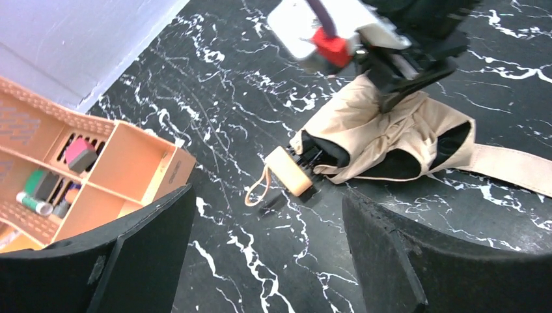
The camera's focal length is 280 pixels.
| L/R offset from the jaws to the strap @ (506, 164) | 218 millimeters to the right. |
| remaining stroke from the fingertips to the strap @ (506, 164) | 77 millimeters. |
